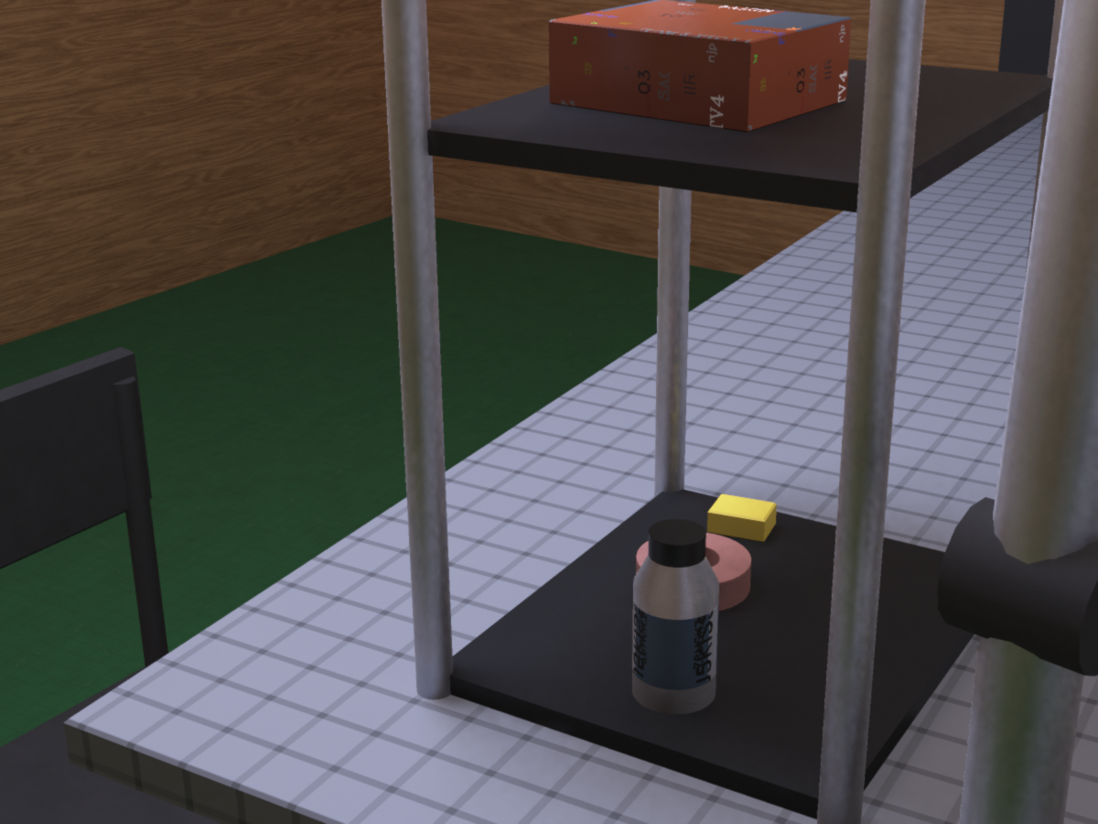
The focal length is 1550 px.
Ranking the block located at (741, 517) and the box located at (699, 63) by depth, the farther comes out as the block.
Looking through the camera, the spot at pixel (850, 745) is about seventy-two centimetres away.
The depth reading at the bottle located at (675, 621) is eighty centimetres.
